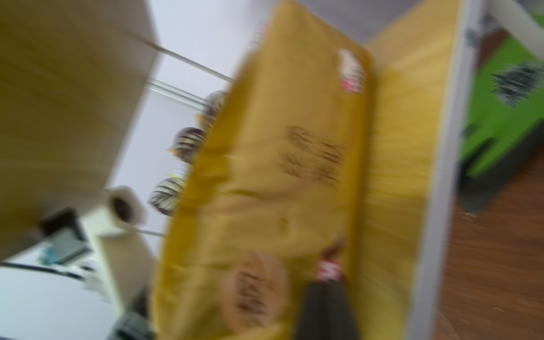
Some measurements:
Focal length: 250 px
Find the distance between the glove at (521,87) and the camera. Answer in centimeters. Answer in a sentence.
Along the camera's viewing axis, the glove at (521,87) is 16.7 centimeters out.
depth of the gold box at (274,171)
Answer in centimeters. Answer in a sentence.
The distance from the camera to the gold box at (274,171) is 9.8 centimeters.
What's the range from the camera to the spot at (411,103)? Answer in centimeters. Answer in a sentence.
Relative to the camera, the spot at (411,103) sits at a depth of 9.6 centimeters.
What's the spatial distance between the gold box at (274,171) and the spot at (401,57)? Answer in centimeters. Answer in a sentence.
The gold box at (274,171) and the spot at (401,57) sit about 8.2 centimeters from each other.
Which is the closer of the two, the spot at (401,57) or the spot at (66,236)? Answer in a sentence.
Weighing the spot at (401,57) against the spot at (66,236) for camera distance, the nearer is the spot at (401,57).
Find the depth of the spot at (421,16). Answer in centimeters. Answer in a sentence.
Seen from the camera, the spot at (421,16) lies at a depth of 10.3 centimeters.
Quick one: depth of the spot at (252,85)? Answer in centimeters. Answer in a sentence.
From the lens, the spot at (252,85) is about 10.6 centimeters away.
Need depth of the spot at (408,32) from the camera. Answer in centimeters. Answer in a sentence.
The distance from the camera to the spot at (408,32) comes out to 10.9 centimeters.
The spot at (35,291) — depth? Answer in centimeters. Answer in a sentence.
The camera sees the spot at (35,291) at a depth of 71.5 centimeters.
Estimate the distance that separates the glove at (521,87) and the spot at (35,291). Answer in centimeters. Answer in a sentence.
A string stretched from the glove at (521,87) to the spot at (35,291) would measure 99.0 centimeters.
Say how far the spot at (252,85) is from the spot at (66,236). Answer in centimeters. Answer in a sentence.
Measured in 3D, the distance from the spot at (252,85) to the spot at (66,236) is 18.4 centimeters.
